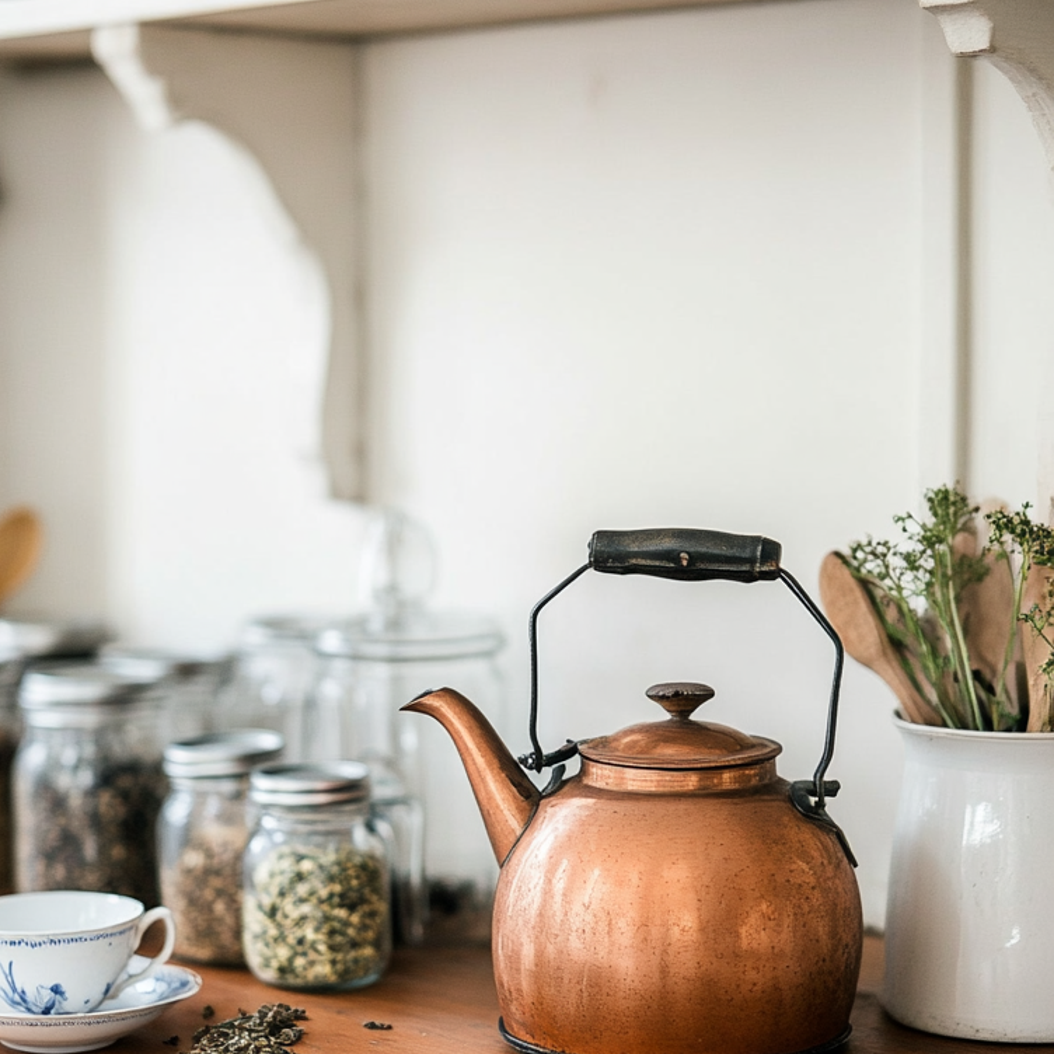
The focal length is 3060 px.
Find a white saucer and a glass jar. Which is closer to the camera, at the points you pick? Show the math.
White saucer: at (51, 1029), depth ≈ 156.7 cm
Glass jar: at (87, 782), depth ≈ 183.7 cm
Depths: 156.7 < 183.7
Closer: white saucer
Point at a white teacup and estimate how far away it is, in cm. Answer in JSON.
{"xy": [60, 946], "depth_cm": 157.4}
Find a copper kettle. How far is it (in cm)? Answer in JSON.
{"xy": [666, 868], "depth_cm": 150.0}
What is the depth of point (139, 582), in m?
2.14
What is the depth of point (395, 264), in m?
1.94
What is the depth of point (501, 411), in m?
1.90
